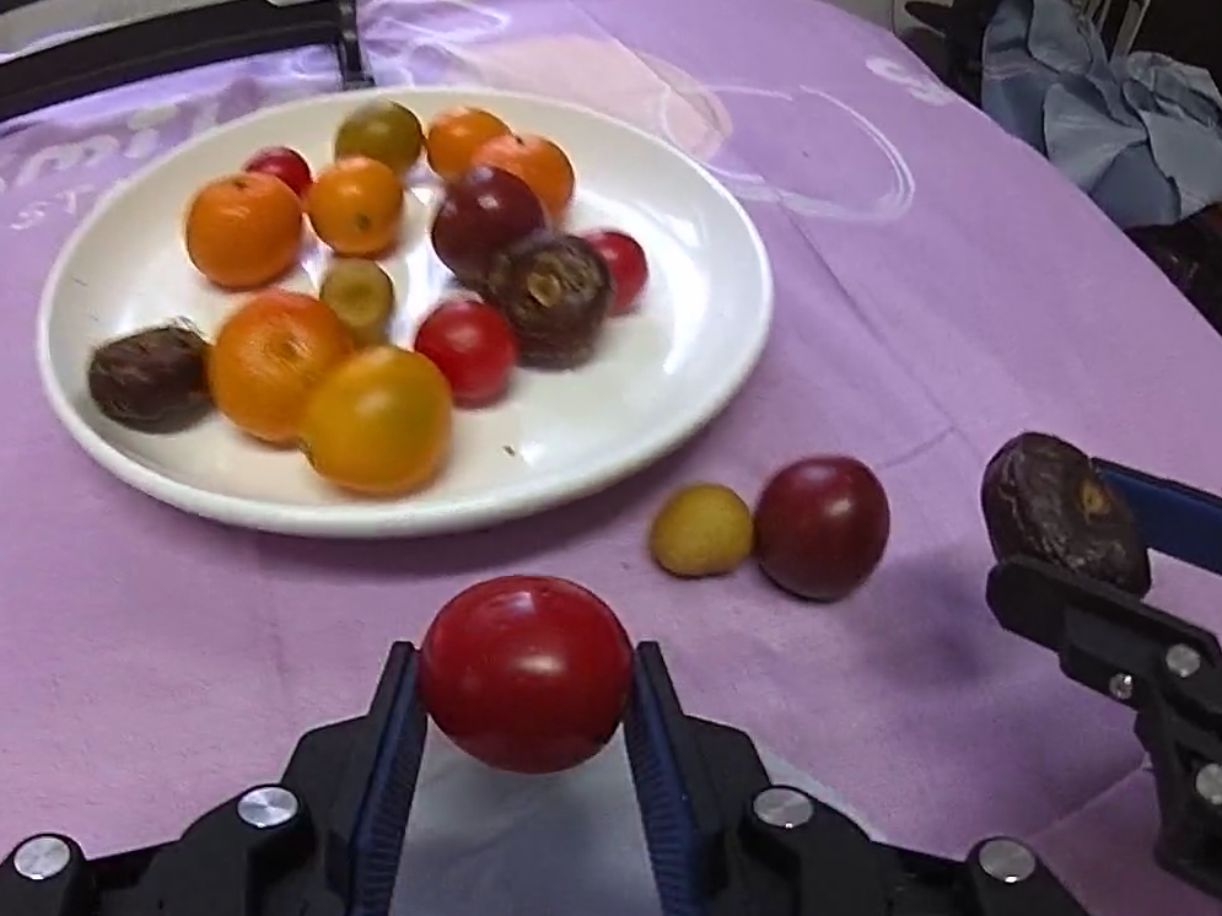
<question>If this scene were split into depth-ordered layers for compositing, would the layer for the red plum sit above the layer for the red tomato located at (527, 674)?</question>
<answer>no</answer>
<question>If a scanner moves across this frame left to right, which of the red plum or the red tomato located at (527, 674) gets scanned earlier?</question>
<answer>the red tomato</answer>
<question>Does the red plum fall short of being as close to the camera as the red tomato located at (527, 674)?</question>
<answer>yes</answer>
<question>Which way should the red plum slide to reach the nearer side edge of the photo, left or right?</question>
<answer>right</answer>
